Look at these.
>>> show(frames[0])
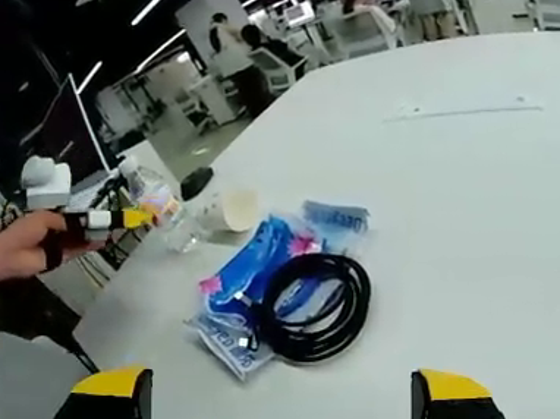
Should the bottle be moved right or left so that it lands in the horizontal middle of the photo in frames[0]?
Right.
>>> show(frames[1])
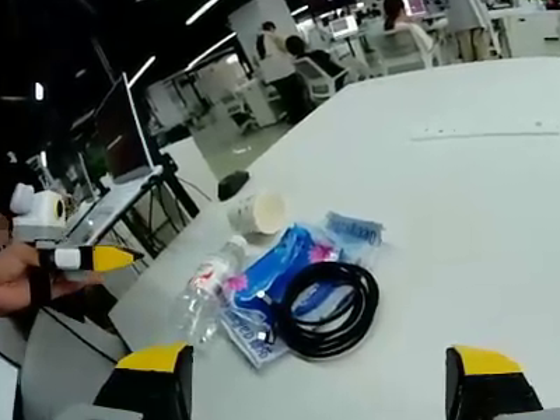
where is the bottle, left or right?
Left.
